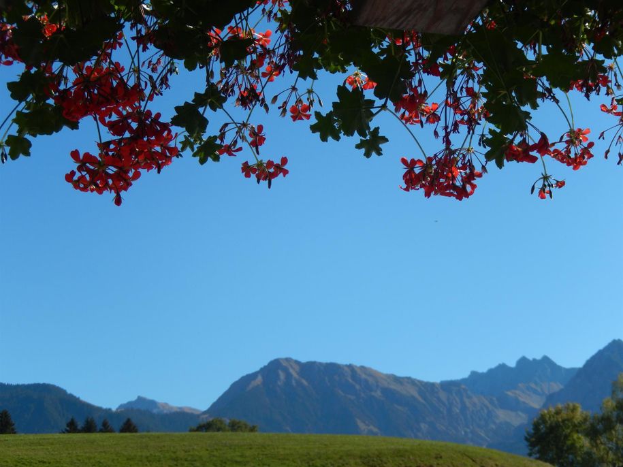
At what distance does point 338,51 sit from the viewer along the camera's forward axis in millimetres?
2484

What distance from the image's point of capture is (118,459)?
22.5 metres

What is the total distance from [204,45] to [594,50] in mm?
1803

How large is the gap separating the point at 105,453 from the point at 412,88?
79.2 feet

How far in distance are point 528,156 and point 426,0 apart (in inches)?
40.4

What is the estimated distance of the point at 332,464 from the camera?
2361 cm

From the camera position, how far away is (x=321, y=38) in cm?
256

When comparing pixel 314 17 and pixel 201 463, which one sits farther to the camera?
pixel 201 463

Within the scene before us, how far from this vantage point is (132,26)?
104 inches

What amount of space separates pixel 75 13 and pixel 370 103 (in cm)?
115

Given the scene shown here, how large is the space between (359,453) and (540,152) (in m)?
24.9

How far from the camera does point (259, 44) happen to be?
10.3 ft

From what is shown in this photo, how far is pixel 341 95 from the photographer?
2.35 meters

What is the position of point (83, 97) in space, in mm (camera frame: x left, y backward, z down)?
(823, -2250, -490)

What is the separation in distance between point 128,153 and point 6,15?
61 centimetres

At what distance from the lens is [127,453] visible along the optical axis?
945 inches

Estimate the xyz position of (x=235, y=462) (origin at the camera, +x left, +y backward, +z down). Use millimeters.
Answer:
(2816, -23234, 8536)

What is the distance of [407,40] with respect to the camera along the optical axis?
8.63 ft

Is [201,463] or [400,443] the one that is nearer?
[201,463]

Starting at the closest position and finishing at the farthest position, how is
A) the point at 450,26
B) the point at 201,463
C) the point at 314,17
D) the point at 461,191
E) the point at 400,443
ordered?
the point at 450,26 → the point at 314,17 → the point at 461,191 → the point at 201,463 → the point at 400,443

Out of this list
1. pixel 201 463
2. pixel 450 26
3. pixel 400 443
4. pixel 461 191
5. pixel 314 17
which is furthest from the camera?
pixel 400 443

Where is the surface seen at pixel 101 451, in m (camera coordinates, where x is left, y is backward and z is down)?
(8.23, -24.47, 8.56)

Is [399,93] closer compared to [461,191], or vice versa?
[399,93]
